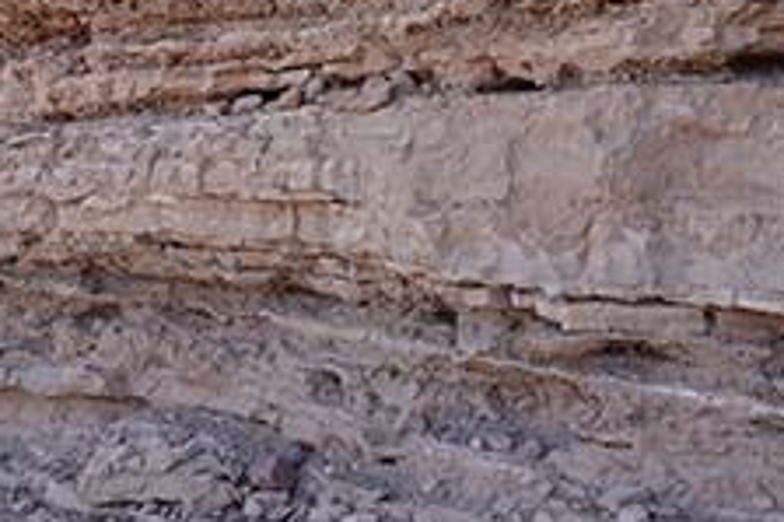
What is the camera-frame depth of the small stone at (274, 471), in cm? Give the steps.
Opposite edges: (249, 469), (302, 469)
Real span across the line of sight ≈ 18.0 cm
Span in the image = 302 − 249 = 53 px
Focal length ≈ 1180 px
Distance from the camera = focal length × real span / span in the image = 1180 × 18.0 / 53 = 400.8 cm
